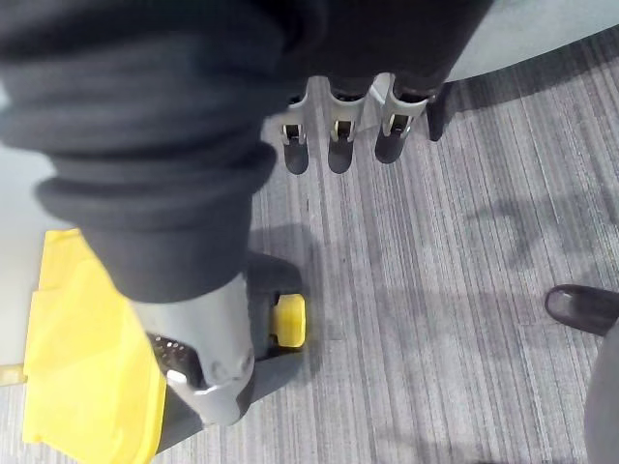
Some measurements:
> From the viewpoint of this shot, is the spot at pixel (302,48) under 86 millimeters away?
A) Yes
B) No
A
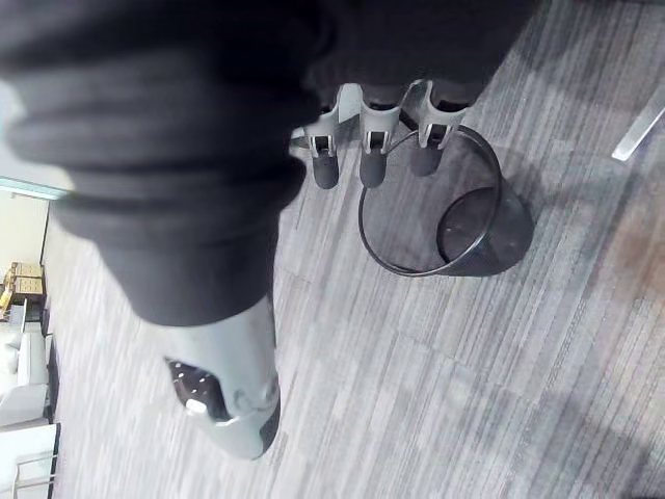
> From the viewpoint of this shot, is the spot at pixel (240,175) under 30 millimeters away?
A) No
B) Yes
A
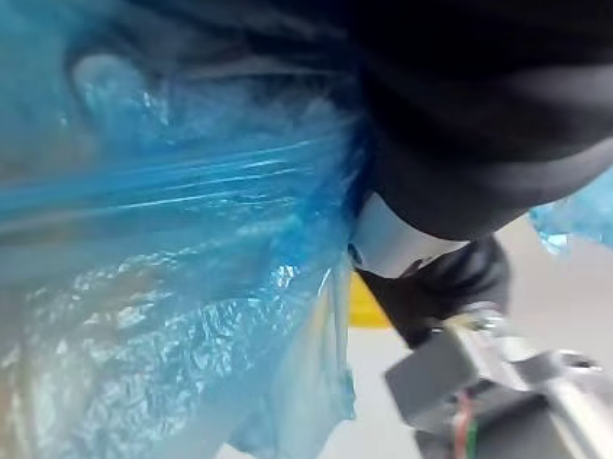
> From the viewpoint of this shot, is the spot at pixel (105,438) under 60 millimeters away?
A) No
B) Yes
A
